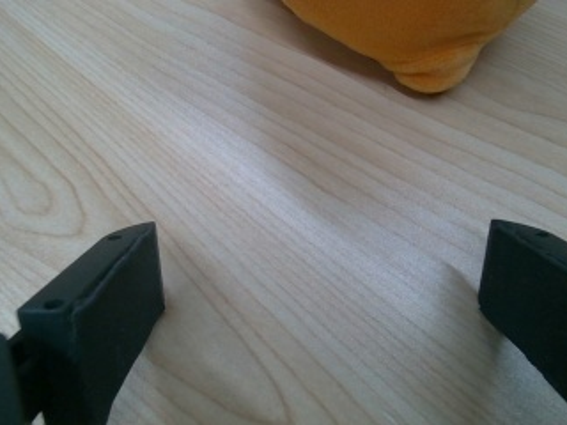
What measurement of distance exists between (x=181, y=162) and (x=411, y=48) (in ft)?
0.26

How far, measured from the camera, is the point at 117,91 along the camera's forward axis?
0.14m

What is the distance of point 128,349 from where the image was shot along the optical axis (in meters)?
0.07

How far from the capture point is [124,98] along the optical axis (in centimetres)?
13.6

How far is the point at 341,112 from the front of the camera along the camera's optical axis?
13.1 centimetres

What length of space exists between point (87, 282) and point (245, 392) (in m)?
0.05

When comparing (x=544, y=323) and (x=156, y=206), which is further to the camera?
(x=156, y=206)

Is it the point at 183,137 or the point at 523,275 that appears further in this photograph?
the point at 183,137

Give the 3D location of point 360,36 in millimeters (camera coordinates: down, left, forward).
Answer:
(-56, -24, 122)

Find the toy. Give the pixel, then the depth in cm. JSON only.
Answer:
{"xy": [411, 39], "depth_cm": 11.4}

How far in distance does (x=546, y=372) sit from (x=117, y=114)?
13.7 centimetres

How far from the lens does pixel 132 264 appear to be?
7.3cm

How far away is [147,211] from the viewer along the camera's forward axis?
0.375 feet

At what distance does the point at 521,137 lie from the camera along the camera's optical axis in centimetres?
12.5

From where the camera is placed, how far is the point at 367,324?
0.10 m

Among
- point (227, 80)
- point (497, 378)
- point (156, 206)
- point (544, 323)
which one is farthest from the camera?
point (227, 80)

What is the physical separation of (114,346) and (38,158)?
0.286 feet

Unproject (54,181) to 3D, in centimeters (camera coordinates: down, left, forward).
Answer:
(-1.0, 7.1, 11.9)
